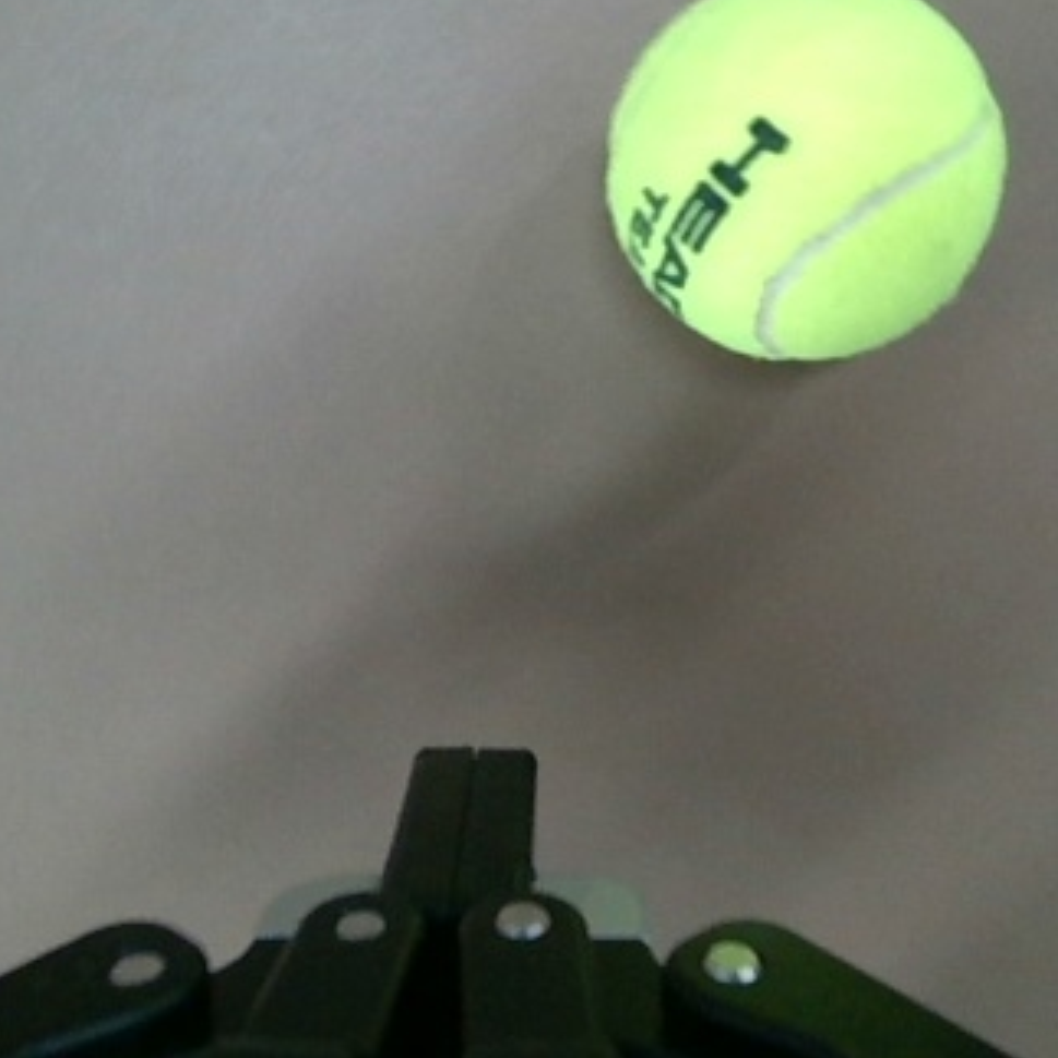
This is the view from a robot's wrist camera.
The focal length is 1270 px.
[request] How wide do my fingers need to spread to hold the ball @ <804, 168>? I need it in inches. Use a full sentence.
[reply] The ball @ <804, 168> is approximately 2.5 in in width.
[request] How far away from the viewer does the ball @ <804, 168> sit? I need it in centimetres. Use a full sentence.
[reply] In camera coordinates, the ball @ <804, 168> has a depth of 18.9 cm.
